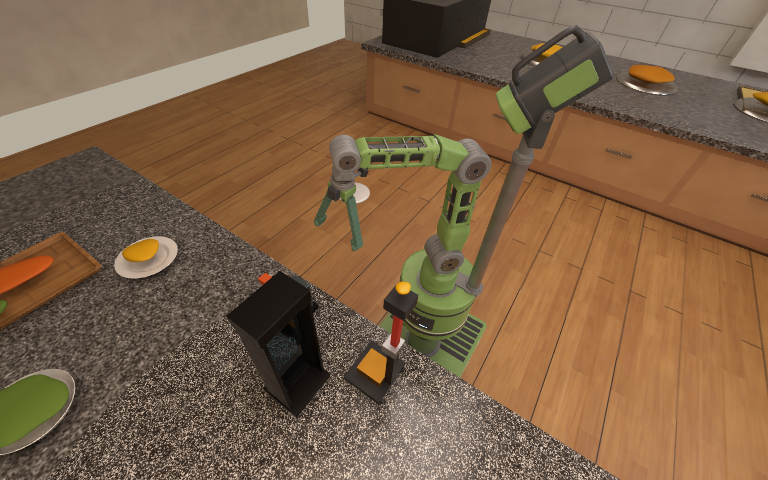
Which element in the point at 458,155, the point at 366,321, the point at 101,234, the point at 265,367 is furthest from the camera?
the point at 101,234

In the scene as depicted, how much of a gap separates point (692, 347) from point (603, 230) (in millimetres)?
1252

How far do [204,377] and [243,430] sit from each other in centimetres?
27.4

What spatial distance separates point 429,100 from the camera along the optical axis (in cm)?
426.4

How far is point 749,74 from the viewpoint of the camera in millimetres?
4299

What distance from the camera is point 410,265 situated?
1512 millimetres

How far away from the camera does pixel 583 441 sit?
6.751ft

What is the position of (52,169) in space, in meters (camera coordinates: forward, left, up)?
(2.198, 2.149, 0.457)

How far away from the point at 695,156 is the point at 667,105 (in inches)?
24.68

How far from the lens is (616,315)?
2.701 metres

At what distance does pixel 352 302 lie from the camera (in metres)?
2.676

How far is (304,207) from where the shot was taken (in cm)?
344.1

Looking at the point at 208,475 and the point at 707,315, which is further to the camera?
the point at 707,315

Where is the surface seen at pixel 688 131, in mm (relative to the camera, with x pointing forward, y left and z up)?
(2976, -2672, 952)

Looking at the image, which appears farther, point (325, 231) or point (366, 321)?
point (325, 231)

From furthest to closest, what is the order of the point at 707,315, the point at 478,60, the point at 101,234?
1. the point at 478,60
2. the point at 707,315
3. the point at 101,234

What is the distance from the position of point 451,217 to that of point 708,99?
163.32 inches

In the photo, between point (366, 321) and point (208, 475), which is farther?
point (366, 321)

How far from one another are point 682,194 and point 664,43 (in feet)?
8.794

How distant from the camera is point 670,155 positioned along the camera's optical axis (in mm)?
3188

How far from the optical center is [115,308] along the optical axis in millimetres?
1516

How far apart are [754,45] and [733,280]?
312.9 cm

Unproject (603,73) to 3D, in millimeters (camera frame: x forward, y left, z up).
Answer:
(770, -498, 378)
